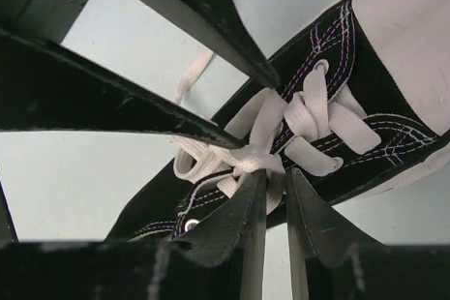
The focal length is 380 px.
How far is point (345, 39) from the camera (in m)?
0.157
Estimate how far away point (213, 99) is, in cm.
23.9
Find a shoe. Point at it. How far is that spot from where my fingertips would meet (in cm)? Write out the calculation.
Where the fingertips would meet: at (275, 175), depth ≈ 14.9 cm
Shoe: at (402, 74), depth ≈ 14.2 cm
Forward = object depth - fingertip depth = 14.2 - 14.9 = -0.7 cm
Right of the fingertips ≈ 4.8 cm
Down from the fingertips ≈ -3.9 cm
Total distance = sqrt(forward^2 + right^2 + down^2) = sqrt((-0.7)^2 + 4.8^2 + (-3.9)^2) = 6.2 cm
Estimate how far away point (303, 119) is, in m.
0.152
